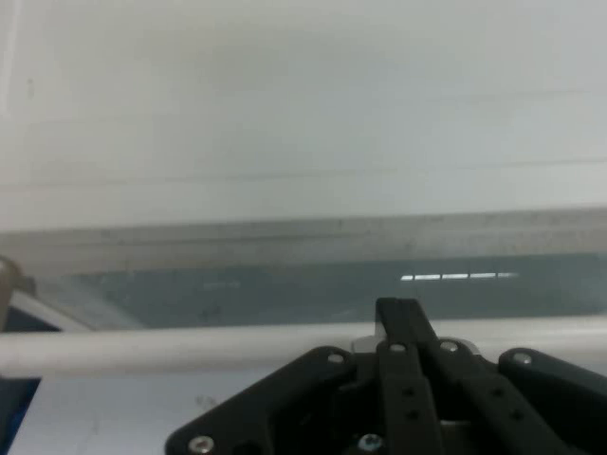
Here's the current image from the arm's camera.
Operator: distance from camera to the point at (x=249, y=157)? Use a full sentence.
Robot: In this image, the depth of the point at (x=249, y=157) is roughly 246 millimetres.
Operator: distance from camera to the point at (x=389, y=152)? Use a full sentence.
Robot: In this image, the depth of the point at (x=389, y=152) is roughly 244 millimetres.
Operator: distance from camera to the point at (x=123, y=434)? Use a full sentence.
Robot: In this image, the depth of the point at (x=123, y=434) is roughly 506 millimetres.
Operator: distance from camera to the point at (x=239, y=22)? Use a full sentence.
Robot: In this image, the depth of the point at (x=239, y=22) is roughly 270 millimetres.
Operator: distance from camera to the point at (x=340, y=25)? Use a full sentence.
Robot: In this image, the depth of the point at (x=340, y=25) is roughly 266 millimetres.
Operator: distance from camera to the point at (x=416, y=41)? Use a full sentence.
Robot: In this image, the depth of the point at (x=416, y=41) is roughly 261 millimetres.
